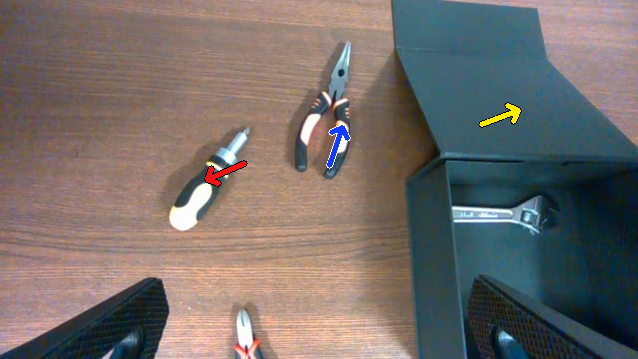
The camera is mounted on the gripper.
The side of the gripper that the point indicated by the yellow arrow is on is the right.
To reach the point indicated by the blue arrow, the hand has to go right.
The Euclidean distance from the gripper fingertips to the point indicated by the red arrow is 230 millimeters.
